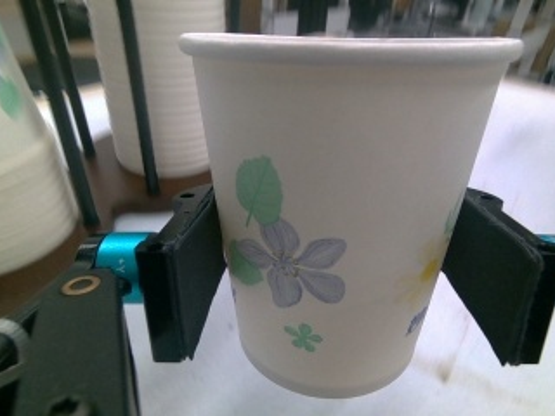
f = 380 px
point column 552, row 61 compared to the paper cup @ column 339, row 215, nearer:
the paper cup @ column 339, row 215
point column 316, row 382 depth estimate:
0.088 m
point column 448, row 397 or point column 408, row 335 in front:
point column 408, row 335
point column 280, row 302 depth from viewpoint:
0.081 m
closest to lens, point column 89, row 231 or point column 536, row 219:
point column 89, row 231
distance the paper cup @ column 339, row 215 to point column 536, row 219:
0.237 m
